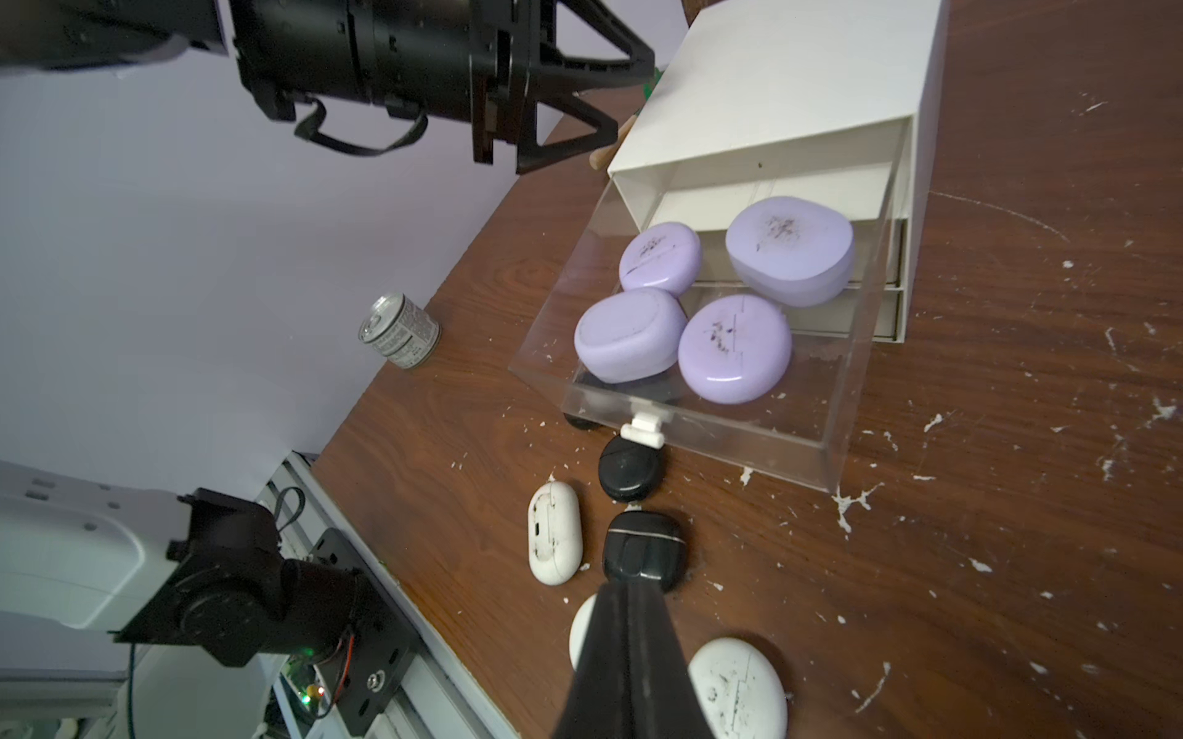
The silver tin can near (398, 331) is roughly 10.2 centimeters across.
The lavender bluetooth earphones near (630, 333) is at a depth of 21.0 centimeters.
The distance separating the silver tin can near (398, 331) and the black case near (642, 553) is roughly 42.6 centimeters.
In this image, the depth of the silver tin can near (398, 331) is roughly 52.8 centimeters.
